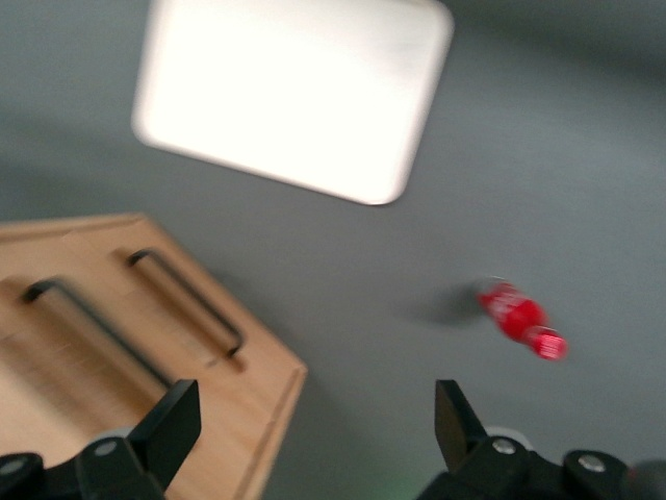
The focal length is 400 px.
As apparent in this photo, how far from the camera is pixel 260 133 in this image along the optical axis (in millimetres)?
557

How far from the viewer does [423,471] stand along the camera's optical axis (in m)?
0.627

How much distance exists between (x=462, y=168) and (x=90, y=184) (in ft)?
1.762

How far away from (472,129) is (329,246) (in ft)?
0.829

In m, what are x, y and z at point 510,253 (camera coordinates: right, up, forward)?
(0.242, -0.004, 0.560)

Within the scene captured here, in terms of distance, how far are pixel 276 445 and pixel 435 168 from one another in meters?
0.397

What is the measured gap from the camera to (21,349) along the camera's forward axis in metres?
0.293

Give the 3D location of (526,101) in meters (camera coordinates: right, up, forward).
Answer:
(0.249, 0.197, 0.526)

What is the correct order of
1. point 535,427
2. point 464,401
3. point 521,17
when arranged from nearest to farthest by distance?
point 464,401 < point 521,17 < point 535,427

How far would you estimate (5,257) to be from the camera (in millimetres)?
345

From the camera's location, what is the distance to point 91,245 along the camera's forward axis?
0.442m

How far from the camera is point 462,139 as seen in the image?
1.771 feet

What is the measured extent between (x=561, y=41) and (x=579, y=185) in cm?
18.8

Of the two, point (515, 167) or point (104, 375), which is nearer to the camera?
point (104, 375)

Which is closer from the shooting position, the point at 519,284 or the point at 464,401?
the point at 464,401

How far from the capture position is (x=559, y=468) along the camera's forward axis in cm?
9.6

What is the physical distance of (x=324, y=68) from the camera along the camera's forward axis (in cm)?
53.6

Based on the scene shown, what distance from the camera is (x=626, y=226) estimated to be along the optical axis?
0.539 m

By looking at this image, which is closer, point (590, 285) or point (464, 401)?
point (464, 401)

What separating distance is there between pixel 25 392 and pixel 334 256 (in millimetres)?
384

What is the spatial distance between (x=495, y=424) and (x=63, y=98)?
31.26 inches

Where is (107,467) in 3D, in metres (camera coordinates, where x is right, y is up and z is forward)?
(-0.052, -0.049, 0.090)

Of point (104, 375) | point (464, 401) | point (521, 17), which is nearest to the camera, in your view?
point (464, 401)
